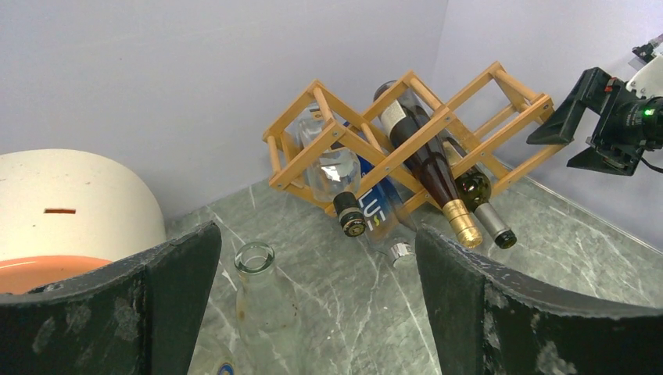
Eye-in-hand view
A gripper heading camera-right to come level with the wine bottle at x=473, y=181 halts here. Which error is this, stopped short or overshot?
stopped short
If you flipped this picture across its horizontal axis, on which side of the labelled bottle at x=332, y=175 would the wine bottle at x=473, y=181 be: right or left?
right
